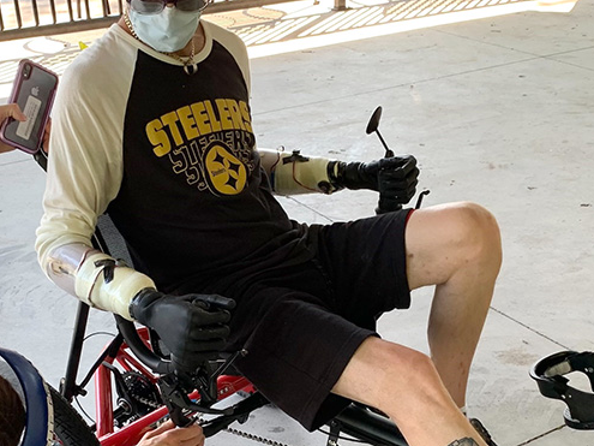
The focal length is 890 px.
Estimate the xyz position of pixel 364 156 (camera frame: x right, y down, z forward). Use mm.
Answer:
(305, -299, 4065)

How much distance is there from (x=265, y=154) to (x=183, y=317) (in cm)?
78

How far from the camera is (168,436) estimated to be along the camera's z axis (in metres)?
1.59

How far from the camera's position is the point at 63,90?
174 cm

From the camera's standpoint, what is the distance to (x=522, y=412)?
7.89 ft

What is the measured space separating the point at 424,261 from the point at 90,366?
123cm

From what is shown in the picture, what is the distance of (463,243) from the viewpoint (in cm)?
182

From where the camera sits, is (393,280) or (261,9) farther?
(261,9)

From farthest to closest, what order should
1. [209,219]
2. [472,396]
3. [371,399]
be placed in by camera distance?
[472,396]
[209,219]
[371,399]

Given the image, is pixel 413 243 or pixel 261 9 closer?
pixel 413 243

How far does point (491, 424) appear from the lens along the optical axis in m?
2.36

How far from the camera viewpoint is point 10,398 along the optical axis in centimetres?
128

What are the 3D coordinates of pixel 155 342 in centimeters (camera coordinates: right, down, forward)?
(-29, 24, 180)

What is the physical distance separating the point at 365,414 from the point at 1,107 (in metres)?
0.95

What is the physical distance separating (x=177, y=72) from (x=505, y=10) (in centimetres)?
570

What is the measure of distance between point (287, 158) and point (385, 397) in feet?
2.54

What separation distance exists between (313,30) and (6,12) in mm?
2727

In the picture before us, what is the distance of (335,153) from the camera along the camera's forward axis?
4138 mm

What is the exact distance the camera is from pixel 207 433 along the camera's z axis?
175 cm

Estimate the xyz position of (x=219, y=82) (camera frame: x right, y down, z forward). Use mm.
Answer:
(-168, -300, 1915)

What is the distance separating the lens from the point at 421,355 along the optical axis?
158 centimetres

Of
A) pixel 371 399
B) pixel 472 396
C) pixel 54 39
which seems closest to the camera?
pixel 371 399

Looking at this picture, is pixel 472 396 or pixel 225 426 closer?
pixel 225 426
